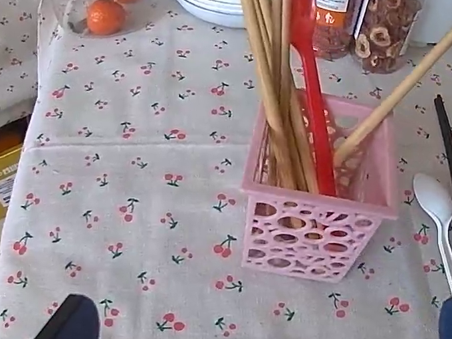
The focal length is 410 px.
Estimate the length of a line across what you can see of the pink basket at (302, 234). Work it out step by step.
Real size ≈ 7.5 cm
Edge pixels: (242, 190), (397, 201)
Size in the image = √((397 - 242)² + (201 - 190)²) = 155 px
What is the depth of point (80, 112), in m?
0.328
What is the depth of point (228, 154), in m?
0.320
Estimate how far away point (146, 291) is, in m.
0.252
